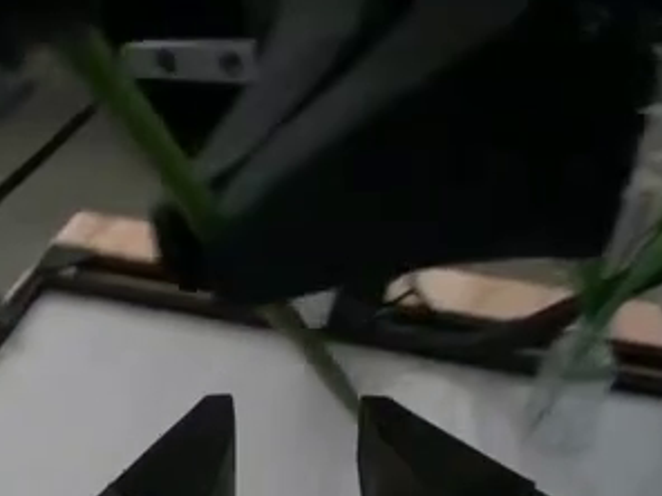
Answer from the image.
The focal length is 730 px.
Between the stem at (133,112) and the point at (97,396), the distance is 25.7 inches.
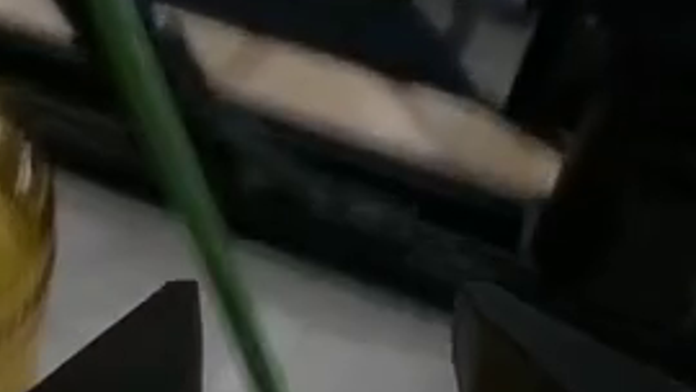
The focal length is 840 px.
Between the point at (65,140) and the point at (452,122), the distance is 7.1 inches.
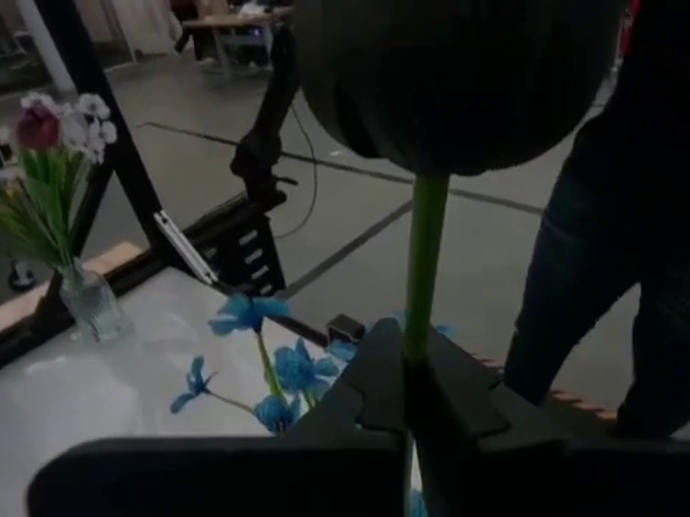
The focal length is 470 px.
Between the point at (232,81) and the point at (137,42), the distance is 45.9 inches.
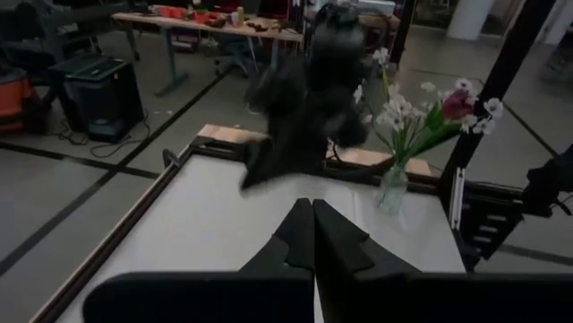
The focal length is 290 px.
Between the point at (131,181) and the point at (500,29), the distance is 237.2 inches.
